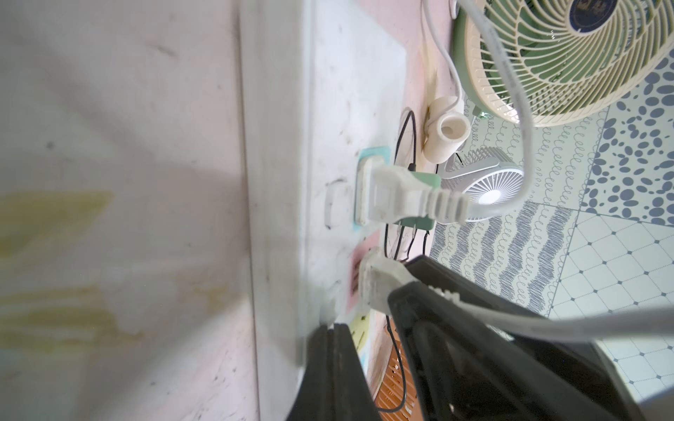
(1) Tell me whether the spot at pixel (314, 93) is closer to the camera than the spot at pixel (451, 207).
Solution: Yes
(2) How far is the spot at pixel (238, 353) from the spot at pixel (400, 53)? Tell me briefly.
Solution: Estimated: 13.3cm.
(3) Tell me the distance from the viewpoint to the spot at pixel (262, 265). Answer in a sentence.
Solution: The spot at pixel (262, 265) sits about 8.5cm away.
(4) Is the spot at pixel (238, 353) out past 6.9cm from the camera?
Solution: Yes
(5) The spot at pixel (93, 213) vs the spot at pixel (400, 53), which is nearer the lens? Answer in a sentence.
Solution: That would be the spot at pixel (93, 213).
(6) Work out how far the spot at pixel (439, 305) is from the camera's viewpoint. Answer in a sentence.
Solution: Its depth is about 9.2cm.
